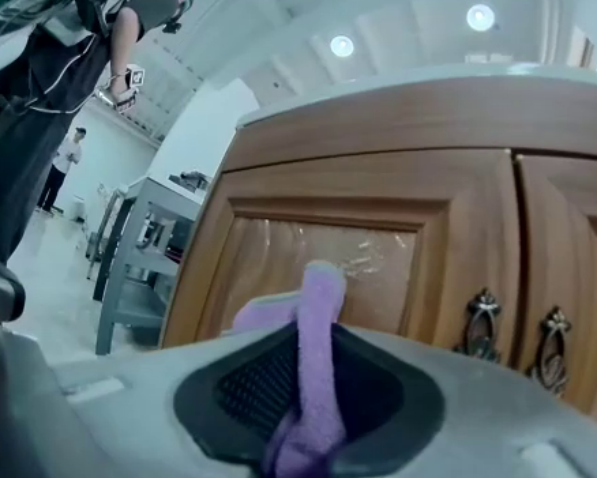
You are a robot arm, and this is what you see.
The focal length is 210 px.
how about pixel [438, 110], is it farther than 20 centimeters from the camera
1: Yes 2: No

2

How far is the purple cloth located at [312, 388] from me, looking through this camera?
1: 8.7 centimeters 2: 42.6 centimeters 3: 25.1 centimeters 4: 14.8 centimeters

1

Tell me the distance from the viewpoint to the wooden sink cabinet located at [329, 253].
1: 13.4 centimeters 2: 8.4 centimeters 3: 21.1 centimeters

1

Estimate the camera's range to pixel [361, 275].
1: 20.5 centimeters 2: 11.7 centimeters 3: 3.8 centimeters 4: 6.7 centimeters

2

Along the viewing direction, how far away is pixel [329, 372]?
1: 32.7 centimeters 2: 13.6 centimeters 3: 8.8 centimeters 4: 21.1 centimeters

3

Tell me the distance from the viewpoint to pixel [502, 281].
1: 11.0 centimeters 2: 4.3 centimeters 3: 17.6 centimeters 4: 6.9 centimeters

4

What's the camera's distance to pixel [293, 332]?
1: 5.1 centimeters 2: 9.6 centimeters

2

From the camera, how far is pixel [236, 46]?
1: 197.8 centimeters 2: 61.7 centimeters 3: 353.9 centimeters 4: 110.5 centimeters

1

